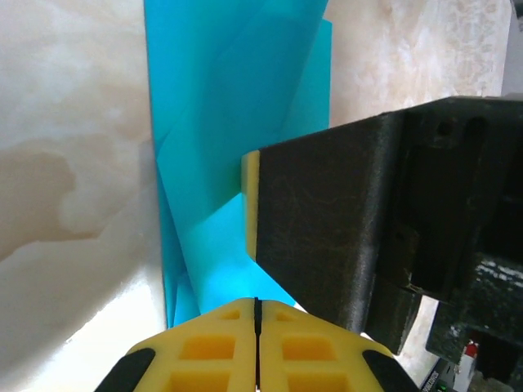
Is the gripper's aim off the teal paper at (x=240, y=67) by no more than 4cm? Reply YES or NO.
NO
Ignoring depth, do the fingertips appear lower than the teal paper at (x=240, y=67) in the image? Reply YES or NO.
YES
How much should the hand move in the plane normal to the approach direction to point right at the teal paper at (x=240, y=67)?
left: 0.3in / up: 2.5in
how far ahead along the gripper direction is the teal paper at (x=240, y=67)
2.4in
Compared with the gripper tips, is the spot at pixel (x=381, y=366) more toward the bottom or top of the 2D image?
bottom
